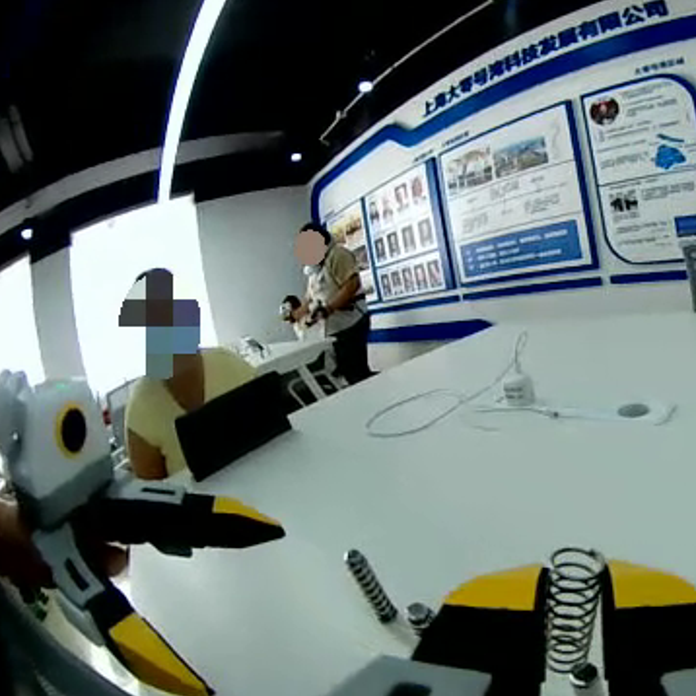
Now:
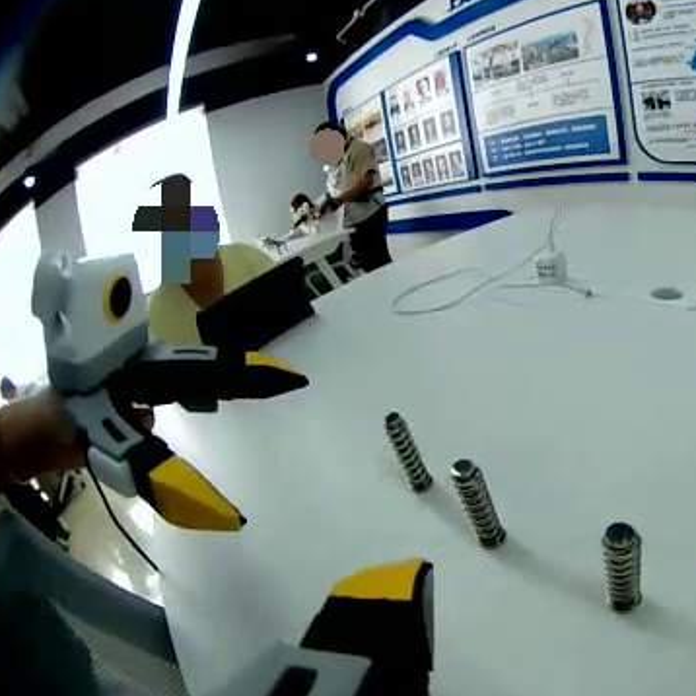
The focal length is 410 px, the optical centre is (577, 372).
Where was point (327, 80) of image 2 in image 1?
[311, 182]
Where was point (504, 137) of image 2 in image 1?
[479, 245]
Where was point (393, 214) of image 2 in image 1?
[375, 323]
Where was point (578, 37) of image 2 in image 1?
[546, 142]
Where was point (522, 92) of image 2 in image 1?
[495, 199]
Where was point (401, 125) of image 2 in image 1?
[380, 232]
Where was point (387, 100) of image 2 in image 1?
[367, 206]
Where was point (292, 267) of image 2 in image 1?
[269, 381]
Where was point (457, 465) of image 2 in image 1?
[412, 608]
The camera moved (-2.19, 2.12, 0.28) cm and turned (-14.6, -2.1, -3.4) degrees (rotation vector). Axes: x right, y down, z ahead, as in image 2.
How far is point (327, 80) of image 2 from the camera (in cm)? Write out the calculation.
Same point in image 1: (311, 182)
Lens distortion: too large to triangulate
Depth ≈ 308.2 cm
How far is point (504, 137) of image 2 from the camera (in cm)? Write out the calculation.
Same point in image 1: (479, 245)
Lens distortion: too large to triangulate
Depth ≈ 245.0 cm
